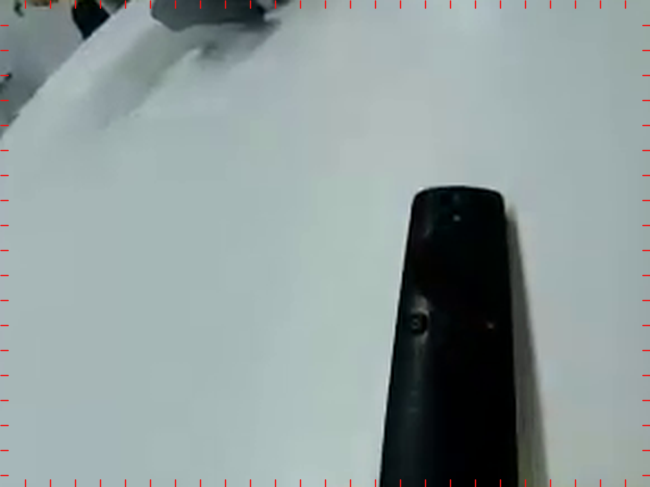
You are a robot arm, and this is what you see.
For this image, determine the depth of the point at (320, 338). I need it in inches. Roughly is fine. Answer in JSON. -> {"estimate_in": 7}
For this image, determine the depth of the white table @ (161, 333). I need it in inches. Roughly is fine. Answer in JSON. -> {"estimate_in": 9}
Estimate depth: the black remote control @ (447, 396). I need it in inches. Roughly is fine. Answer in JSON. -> {"estimate_in": 5}
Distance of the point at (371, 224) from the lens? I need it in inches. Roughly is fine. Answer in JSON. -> {"estimate_in": 8}
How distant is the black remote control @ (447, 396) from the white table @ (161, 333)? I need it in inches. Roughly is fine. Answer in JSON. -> {"estimate_in": 6}
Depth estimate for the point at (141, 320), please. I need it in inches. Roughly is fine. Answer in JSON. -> {"estimate_in": 9}
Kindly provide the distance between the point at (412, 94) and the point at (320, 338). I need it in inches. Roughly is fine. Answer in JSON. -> {"estimate_in": 6}
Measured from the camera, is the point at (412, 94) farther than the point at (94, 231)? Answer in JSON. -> {"estimate": false}
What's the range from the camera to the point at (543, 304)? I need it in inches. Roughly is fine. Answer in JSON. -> {"estimate_in": 6}
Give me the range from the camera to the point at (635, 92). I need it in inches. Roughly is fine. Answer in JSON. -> {"estimate_in": 8}
